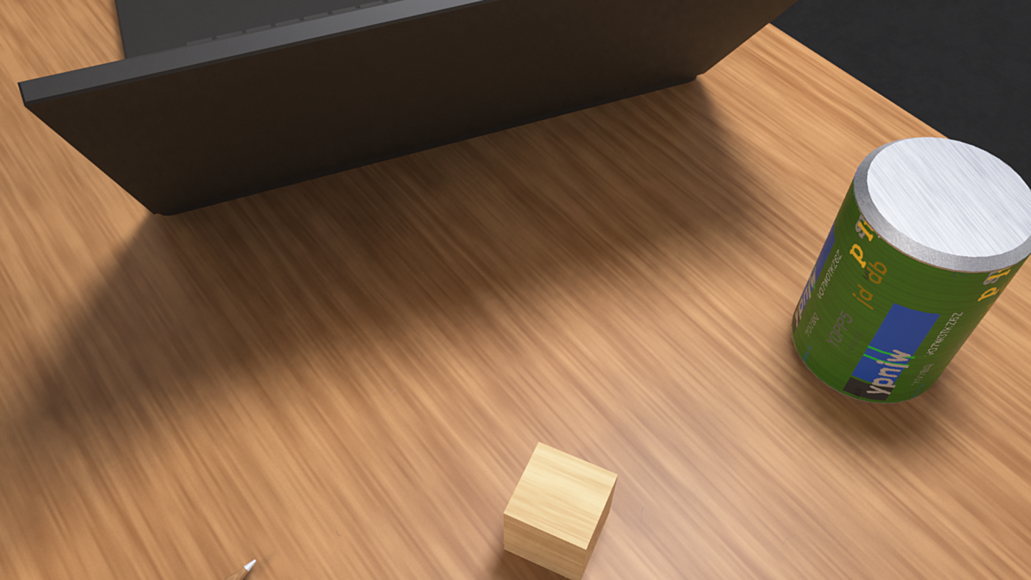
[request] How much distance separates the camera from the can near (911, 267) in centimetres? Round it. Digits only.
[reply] 35
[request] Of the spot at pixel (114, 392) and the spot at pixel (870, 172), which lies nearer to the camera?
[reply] spot at pixel (870, 172)
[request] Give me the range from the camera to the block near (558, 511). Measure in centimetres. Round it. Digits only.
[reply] 35
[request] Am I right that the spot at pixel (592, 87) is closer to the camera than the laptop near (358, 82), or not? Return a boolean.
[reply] False
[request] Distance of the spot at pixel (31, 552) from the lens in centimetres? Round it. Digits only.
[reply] 38
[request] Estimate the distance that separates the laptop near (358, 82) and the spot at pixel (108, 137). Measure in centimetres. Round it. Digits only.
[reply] 10
